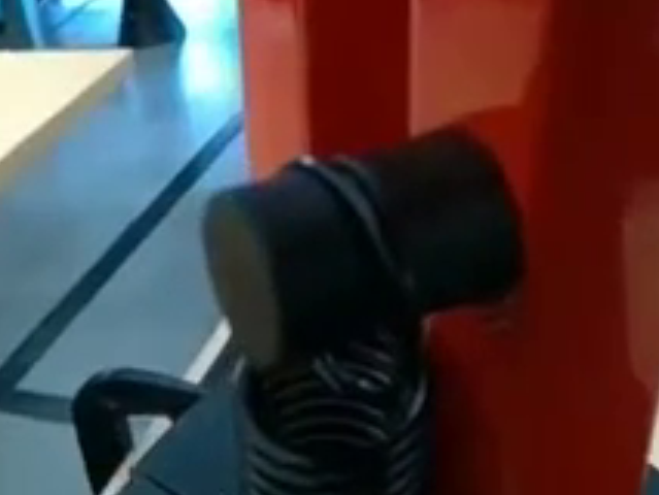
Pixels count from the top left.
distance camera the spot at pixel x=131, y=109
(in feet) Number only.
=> 10.0
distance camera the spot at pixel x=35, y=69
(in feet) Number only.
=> 3.5
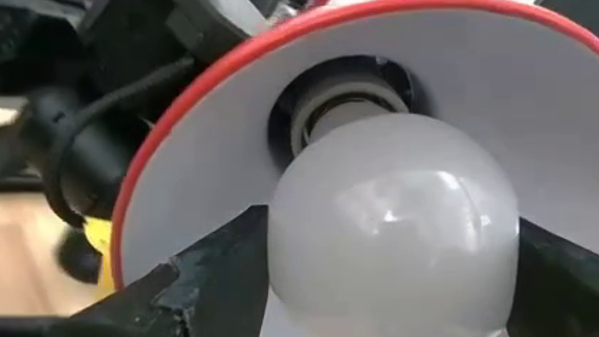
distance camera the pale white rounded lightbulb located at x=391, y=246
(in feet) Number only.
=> 0.3
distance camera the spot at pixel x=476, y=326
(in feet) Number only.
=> 0.3
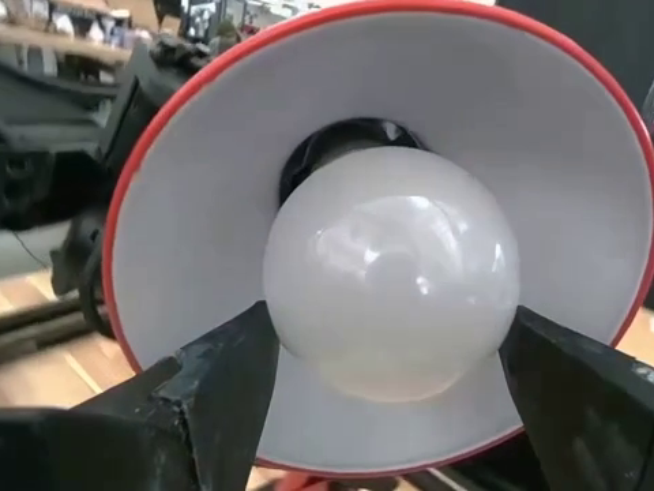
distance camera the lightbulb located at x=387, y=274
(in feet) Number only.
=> 0.3
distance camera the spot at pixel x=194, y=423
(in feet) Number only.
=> 0.2
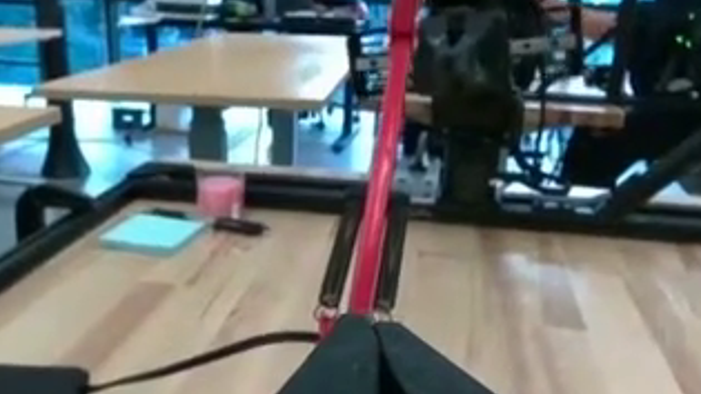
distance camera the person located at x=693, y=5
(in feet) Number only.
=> 8.4
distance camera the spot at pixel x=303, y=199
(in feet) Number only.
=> 2.8
